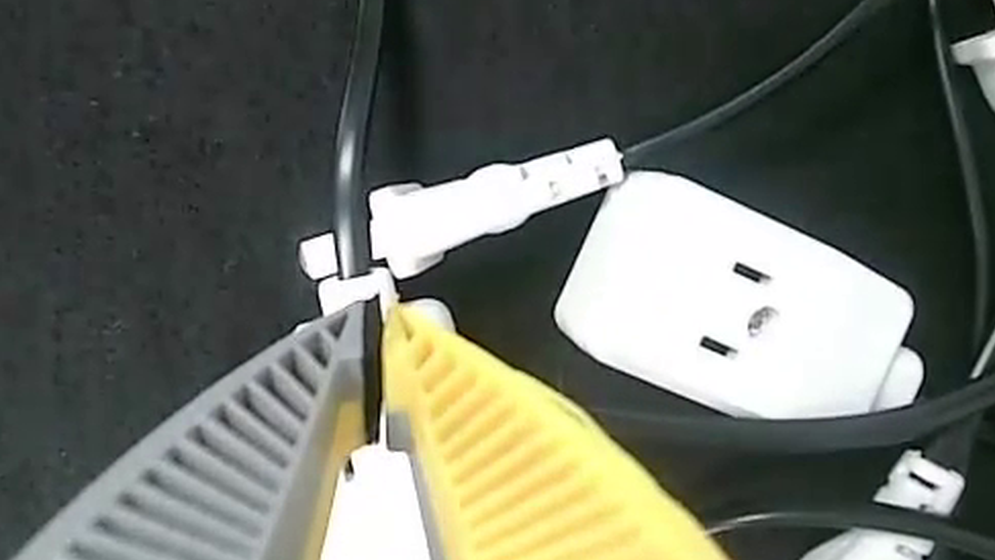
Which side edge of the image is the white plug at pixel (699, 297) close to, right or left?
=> right
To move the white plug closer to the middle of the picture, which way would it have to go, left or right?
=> left
